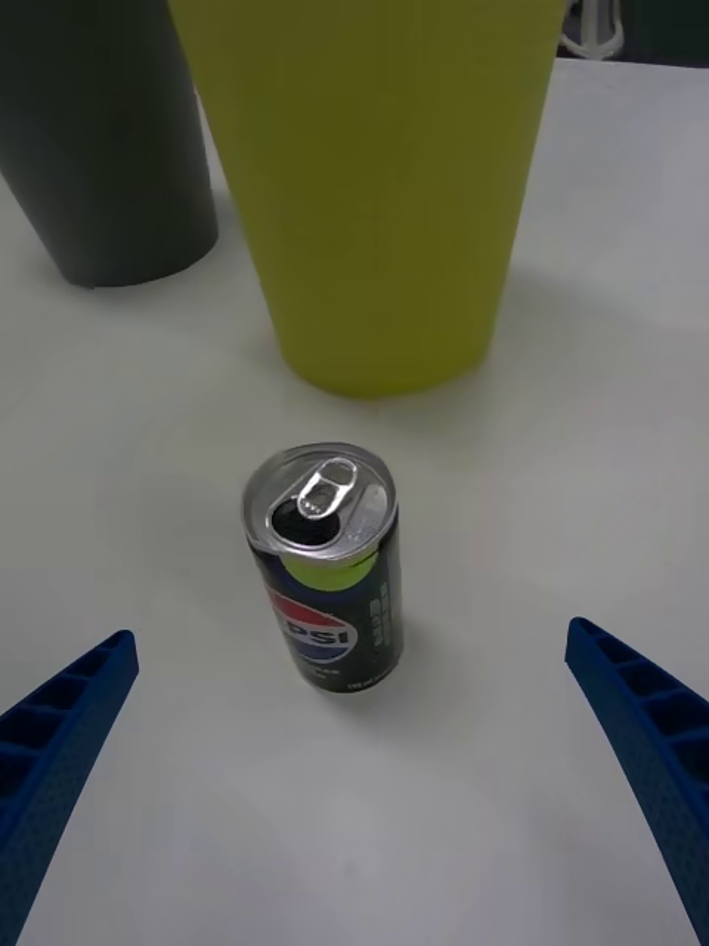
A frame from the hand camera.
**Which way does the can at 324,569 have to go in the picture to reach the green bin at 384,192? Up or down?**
Up.

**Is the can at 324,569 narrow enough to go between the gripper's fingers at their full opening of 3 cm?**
No.

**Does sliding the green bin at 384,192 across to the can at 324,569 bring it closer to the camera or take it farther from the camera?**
Closer.

